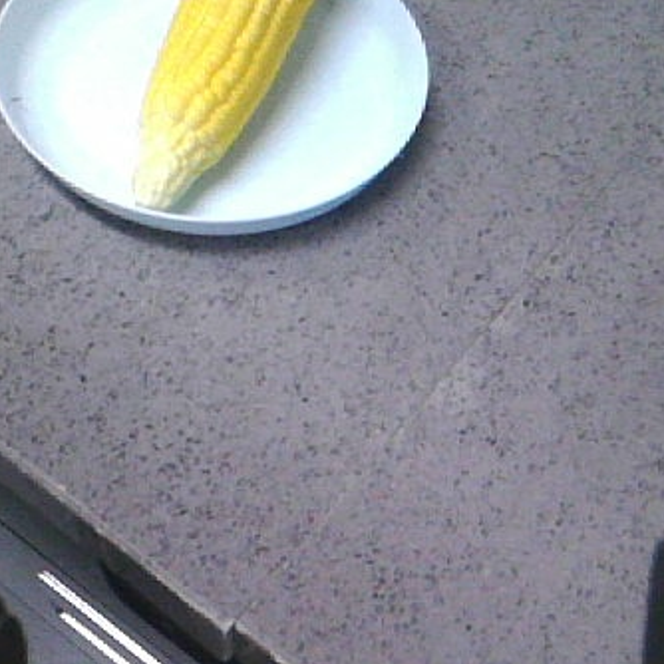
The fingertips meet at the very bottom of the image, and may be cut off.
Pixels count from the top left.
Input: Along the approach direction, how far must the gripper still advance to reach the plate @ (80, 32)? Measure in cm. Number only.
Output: 36.6
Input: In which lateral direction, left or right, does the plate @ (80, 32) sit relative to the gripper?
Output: left
